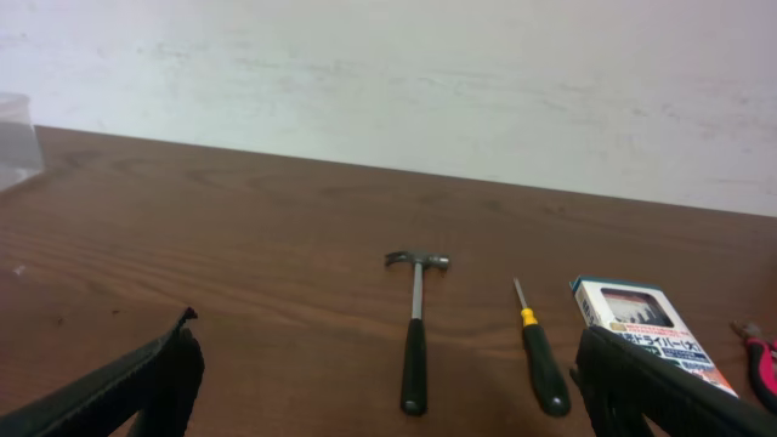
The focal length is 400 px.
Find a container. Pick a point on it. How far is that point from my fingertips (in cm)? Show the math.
Where the fingertips would meet: at (384, 361), depth ≈ 9.5 cm
Container: at (20, 147), depth ≈ 48.6 cm
Ahead = object depth − fingertip depth = 48.6 − 9.5 = 39.1 cm
Right of the fingertips ≈ -45.4 cm
Down from the fingertips ≈ -12.1 cm
Straight-line distance = √(ahead² + right² + down²) = √(39.1² + (-45.4)² + (-12.1)²) = 61.1 cm
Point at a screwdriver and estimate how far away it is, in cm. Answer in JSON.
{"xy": [549, 384], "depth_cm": 28.1}
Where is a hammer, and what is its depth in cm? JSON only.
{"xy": [425, 260], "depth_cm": 41.0}
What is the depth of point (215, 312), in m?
0.332
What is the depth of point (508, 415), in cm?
27.1
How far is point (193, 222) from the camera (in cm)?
44.7
